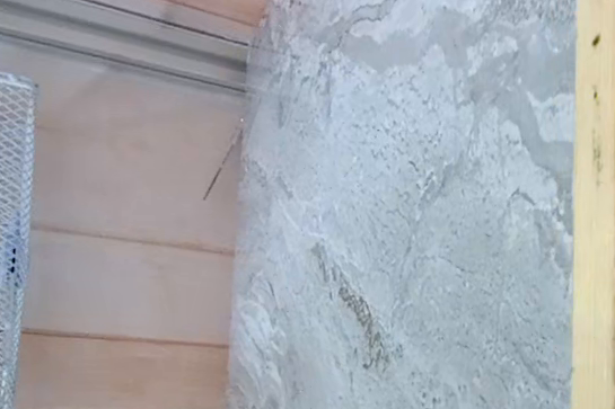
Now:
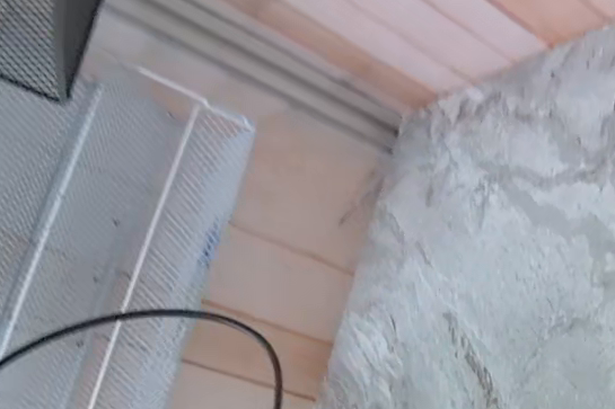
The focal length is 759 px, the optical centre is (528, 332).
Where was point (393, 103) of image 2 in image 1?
[231, 28]
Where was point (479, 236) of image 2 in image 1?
[330, 128]
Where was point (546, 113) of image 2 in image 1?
out of view
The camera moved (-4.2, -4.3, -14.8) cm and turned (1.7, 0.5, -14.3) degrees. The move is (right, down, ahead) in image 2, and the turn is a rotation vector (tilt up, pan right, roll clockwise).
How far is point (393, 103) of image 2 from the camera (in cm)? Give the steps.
In image 1: (231, 28)
Lens distortion: small, but non-square pixels can throw off triangulation
Depth ≈ 73.8 cm
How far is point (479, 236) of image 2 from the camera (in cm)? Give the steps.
In image 1: (330, 128)
Lens distortion: small, but non-square pixels can throw off triangulation
Depth ≈ 52.5 cm
